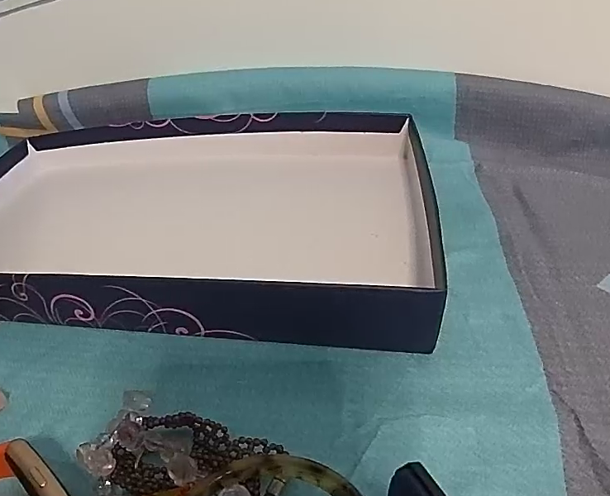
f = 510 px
Q: How far into the scene is the point at [377, 99], counting from the camera? Reply in plain English.
A: The scene depth at the point at [377, 99] is 39.2 centimetres.
Q: I want to know how far the point at [484, 165] is from the point at [130, 209]. Reply in plain English.
A: The Euclidean distance from the point at [484, 165] to the point at [130, 209] measures 23.4 centimetres.
Q: How far back from the lens is the point at [186, 393]? Reply in plain English.
A: From where the picture was taken, the point at [186, 393] is about 18.1 centimetres away.
